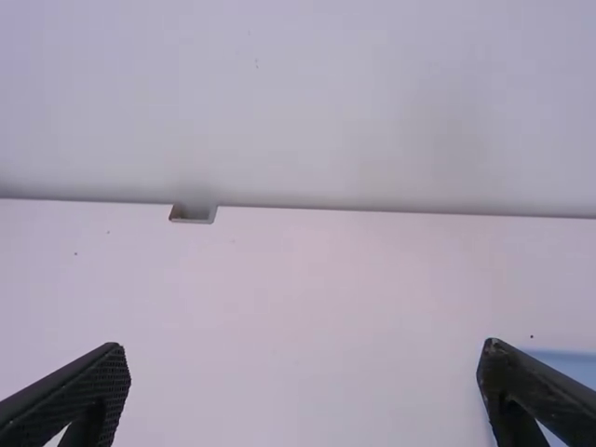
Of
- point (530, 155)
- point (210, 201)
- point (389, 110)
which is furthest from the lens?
point (210, 201)

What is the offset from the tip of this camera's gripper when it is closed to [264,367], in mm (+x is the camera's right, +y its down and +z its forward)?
(-37, 111, 285)

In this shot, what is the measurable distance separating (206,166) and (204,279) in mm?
152

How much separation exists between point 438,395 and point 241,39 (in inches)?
15.51

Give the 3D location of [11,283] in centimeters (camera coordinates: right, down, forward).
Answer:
(-36.4, 7.1, 45.8)

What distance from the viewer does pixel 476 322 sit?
1.295 ft

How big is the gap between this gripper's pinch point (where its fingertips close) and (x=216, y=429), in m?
0.309

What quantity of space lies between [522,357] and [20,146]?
610mm

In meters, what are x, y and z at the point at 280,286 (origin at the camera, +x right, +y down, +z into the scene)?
(-0.022, 0.069, 0.435)

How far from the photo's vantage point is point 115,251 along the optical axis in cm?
47.9

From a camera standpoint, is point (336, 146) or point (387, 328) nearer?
point (387, 328)

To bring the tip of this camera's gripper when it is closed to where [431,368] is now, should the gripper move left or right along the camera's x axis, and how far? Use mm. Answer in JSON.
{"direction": "right", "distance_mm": 134}

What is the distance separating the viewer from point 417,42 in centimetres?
33.4

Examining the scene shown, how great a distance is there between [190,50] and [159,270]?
0.258m

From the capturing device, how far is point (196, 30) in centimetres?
34.5

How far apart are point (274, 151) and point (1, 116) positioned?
346 millimetres

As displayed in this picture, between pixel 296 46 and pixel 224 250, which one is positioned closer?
pixel 296 46

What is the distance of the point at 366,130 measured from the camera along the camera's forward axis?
41.9 cm

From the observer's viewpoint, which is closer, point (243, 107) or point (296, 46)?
point (296, 46)

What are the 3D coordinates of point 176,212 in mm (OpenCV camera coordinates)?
(-176, -22, 524)

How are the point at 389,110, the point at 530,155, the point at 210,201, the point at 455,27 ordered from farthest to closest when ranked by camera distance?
the point at 210,201 > the point at 530,155 > the point at 389,110 > the point at 455,27

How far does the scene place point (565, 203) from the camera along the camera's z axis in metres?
0.477

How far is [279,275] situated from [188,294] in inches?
4.37

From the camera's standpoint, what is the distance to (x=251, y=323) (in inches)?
16.11

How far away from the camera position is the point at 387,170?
0.465m

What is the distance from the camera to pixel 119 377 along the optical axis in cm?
9.2

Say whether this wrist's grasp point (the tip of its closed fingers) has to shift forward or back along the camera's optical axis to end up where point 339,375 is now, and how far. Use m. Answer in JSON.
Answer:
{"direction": "forward", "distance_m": 0.276}
